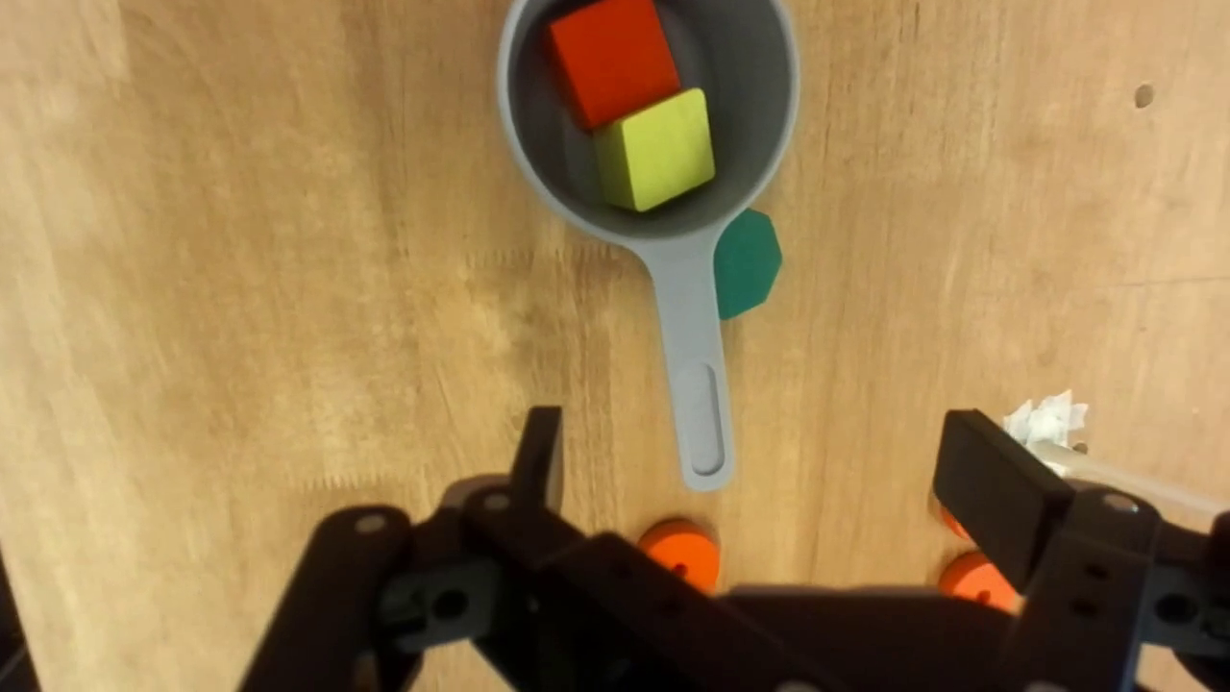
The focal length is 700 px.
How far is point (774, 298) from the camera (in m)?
0.283
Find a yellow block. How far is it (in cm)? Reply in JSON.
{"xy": [655, 145], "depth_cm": 21.6}
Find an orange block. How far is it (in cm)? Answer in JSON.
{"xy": [608, 46], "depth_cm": 21.2}
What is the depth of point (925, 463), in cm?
32.0
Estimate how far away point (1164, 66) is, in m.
0.291
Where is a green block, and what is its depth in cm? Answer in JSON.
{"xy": [750, 251], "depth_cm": 23.0}
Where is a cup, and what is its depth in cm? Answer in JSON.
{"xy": [727, 35], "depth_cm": 23.5}
